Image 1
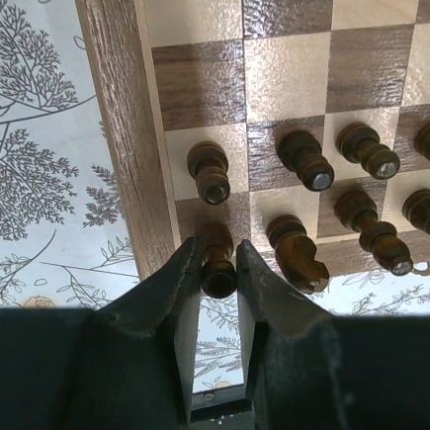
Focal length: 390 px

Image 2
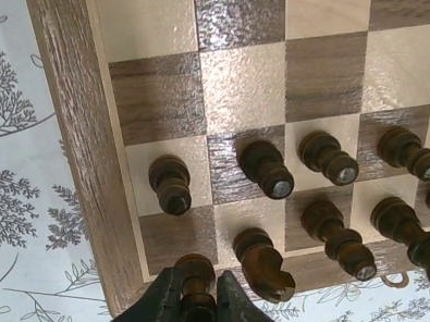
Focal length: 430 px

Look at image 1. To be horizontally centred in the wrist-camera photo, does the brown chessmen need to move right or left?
left
